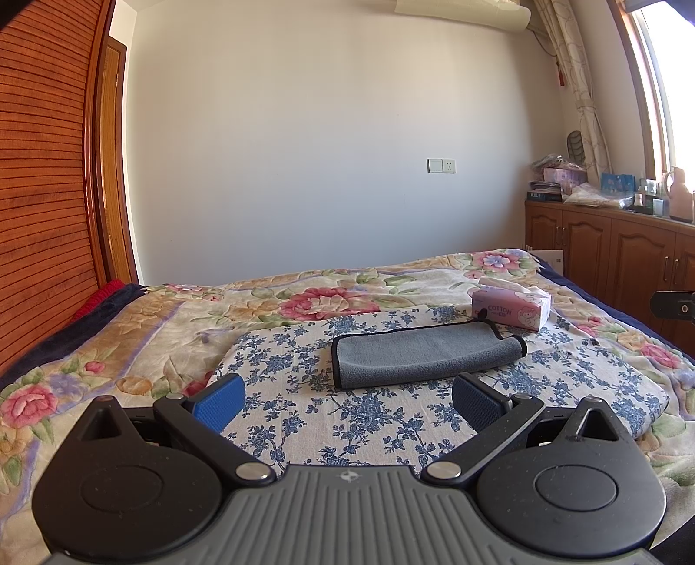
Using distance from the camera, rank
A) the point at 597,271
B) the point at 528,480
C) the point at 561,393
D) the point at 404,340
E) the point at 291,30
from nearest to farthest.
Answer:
1. the point at 528,480
2. the point at 561,393
3. the point at 404,340
4. the point at 597,271
5. the point at 291,30

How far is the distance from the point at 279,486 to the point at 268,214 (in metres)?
1.706

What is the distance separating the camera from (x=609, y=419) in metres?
0.069

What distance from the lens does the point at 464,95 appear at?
1484 millimetres

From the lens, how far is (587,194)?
1.185m

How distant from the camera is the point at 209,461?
0.207ft

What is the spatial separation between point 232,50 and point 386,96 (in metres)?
0.920

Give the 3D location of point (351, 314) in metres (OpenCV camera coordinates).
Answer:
(0.001, 0.028, 0.729)

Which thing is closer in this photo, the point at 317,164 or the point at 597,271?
the point at 597,271

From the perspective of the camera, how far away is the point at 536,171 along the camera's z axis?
1593 millimetres

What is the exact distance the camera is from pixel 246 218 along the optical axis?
5.345ft

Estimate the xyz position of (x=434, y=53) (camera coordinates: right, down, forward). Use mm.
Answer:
(474, -1410, 1398)

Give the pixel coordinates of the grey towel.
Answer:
[425,353]

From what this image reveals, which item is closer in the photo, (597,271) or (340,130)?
(597,271)

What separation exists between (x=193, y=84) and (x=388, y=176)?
1.248 m

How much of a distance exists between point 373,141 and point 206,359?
1.428 meters

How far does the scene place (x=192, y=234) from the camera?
1.626m

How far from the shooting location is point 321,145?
60.71 inches

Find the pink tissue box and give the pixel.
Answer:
[512,307]
